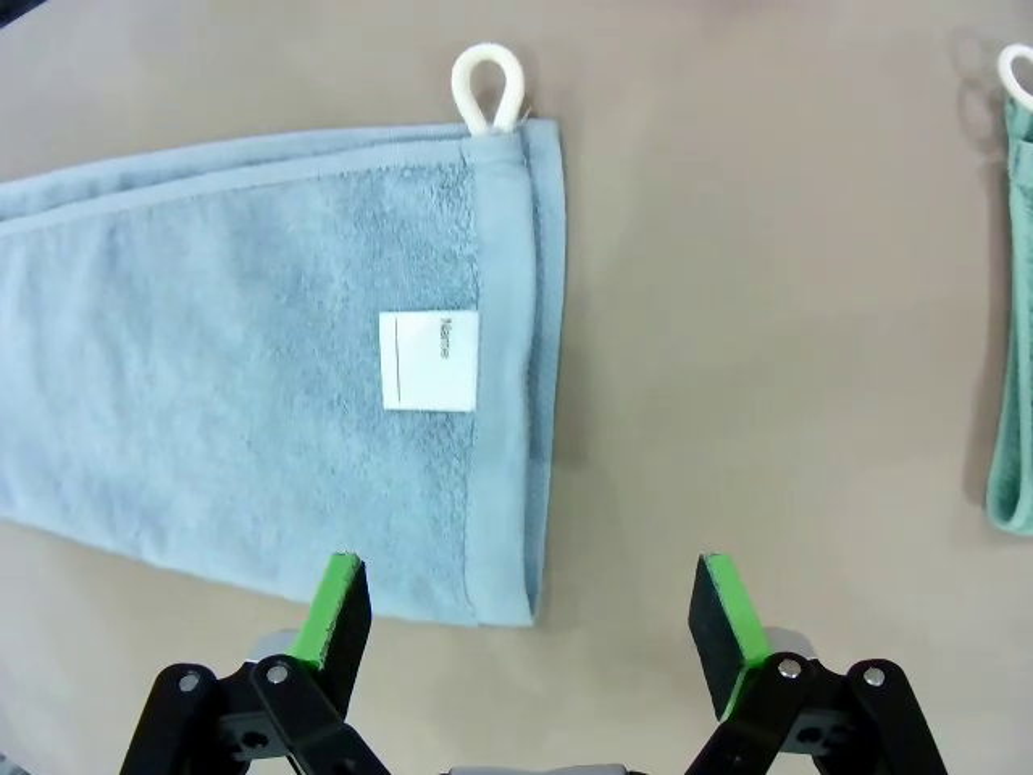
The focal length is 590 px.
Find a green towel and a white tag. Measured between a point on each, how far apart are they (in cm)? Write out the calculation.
Green towel: pixel (1009, 488), depth ≈ 17.2 cm
White tag: pixel (428, 347), depth ≈ 19.4 cm
Offset in the image plane ≈ 23.1 cm
Depth offset = 19.4 − 17.2 = 2.2 cm
Total distance = √(offset in the image plane² + depth offset²) = √(23.1² + 2.2²) = 23.2 cm
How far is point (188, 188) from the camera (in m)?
0.191
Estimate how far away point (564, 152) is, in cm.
17.6
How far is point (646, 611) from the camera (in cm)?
20.8
